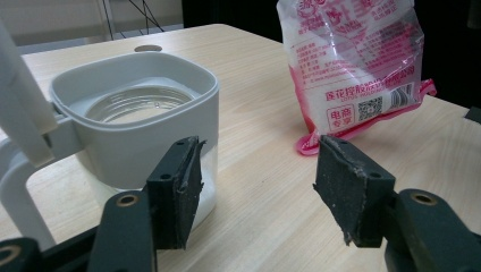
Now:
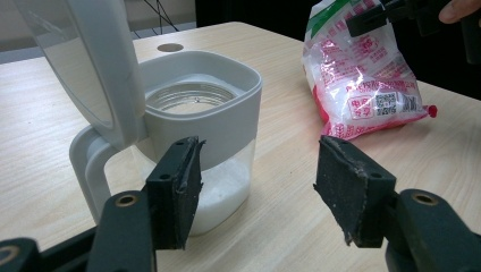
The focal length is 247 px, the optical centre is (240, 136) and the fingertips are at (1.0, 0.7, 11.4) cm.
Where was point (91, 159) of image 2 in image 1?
[5, 176]
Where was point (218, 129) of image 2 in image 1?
[173, 135]
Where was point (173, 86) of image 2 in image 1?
[127, 91]
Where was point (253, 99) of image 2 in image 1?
[210, 102]
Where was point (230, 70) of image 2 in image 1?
[188, 73]
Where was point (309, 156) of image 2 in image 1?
[283, 164]
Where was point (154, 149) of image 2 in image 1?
[92, 163]
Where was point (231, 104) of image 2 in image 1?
[185, 109]
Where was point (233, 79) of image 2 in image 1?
[191, 83]
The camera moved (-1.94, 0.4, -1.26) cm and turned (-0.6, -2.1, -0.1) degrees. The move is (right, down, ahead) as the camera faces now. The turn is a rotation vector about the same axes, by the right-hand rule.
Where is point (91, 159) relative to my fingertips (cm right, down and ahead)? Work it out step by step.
Same point in image 1: (5, 176)
Lens distortion: small
Without the rotation = (5, 176) rotated by (0.6, 2.1, 0.1) degrees = (22, 172)
Parallax in x = 22 − 91 = -69 px
Pixels from centre = 22 − 240 = -218 px
Depth = (focal length × move right − pixels from centre × move ahead) ÷ parallax = (247 × (-1.94) − (-218) × (-1.26)) ÷ (-69) = (-479.18 − 274.68) ÷ (-69) = -753.86 ÷ (-69) = 10.9 cm
Right of the camera = (x − centre x) × depth ÷ focal length = (91 − 240) × 10.9 ÷ 247 = -6.6 cm
Down from the camera = (y − centre y) × depth ÷ focal length = (159 − 136) × 10.9 ÷ 247 = 1.0 cm
From the fingertips = (right, down, depth) − fingertips = (-6.6, 1.0, 10.9) − (1.0, 0.7, 11.4) = (-7.6, 0.3, -0.5) cm
Between the fingers? no
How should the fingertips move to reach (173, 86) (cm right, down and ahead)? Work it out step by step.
Same point in image 1: (127, 91)
Lens distortion: small
Without the rotation = (127, 91) rotated by (0.6, 2.1, 0.1) degrees = (138, 89)
Parallax in x = 138 − 173 = -35 px
Pixels from centre = 138 − 240 = -102 px
Depth = (focal length × move right − pixels from centre × move ahead) ÷ parallax = (247 × (-1.94) − (-102) × (-1.26)) ÷ (-35) = (-479.18 − 128.52) ÷ (-35) = -607.7 ÷ (-35) = 17.4 cm
Right of the camera = (x − centre x) × depth ÷ focal length = (173 − 240) × 17.4 ÷ 247 = -4.7 cm
Down from the camera = (y − centre y) × depth ÷ focal length = (86 − 136) × 17.4 ÷ 247 = -3.5 cm
From the fingertips = (right, down, depth) − fingertips = (-4.7, -3.5, 17.4) − (1.0, 0.7, 11.4) = (-5.7, -4.2, 6.0) cm
Between the fingers? no
